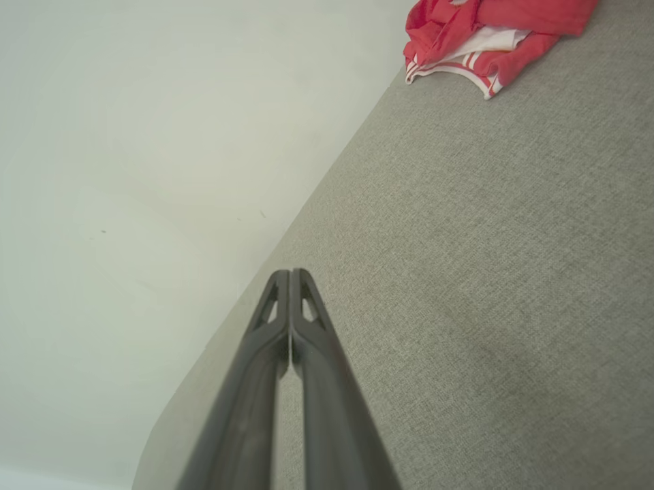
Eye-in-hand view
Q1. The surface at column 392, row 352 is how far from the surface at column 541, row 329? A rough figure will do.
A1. 9 cm.

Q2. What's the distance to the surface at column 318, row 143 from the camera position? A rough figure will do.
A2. 58 cm.

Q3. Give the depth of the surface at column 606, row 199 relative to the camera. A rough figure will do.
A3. 16 cm.

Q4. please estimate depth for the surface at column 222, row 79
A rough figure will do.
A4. 51 cm.

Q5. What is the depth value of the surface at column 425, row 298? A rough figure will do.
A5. 22 cm.

